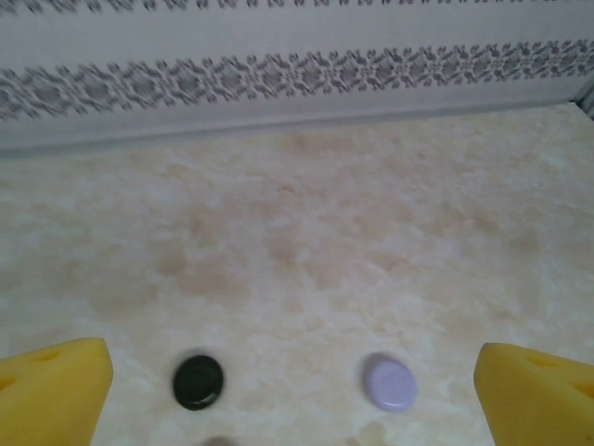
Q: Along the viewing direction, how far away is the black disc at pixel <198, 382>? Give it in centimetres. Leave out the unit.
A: 33.7
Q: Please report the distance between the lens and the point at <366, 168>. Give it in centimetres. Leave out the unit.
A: 54.0
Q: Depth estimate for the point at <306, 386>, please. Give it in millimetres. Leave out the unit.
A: 361
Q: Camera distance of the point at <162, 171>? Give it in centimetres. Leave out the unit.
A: 50.3
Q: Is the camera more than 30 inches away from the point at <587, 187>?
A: Nope
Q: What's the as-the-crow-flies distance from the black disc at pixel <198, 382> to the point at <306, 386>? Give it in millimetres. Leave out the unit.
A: 105
